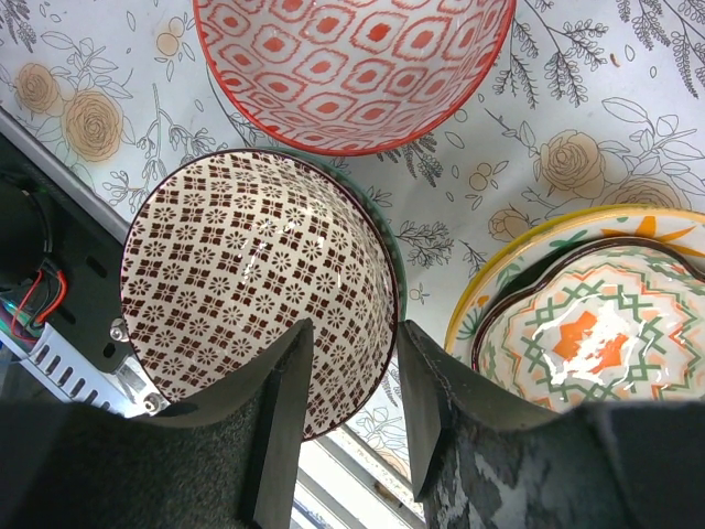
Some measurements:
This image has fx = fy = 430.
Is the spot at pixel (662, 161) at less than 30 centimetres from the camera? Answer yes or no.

Yes.

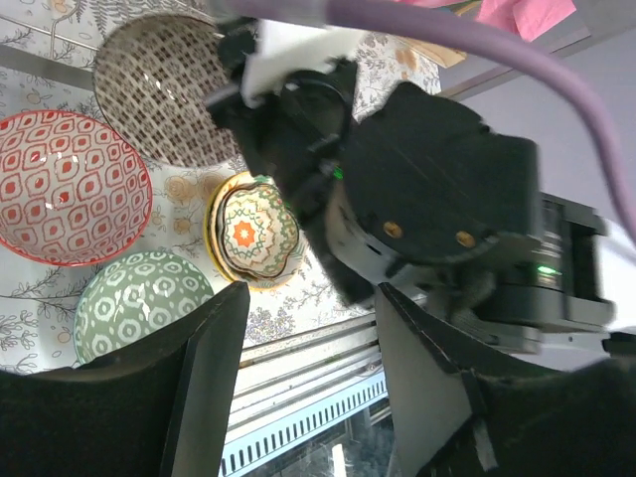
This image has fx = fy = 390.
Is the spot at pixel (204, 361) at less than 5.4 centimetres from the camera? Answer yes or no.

No.

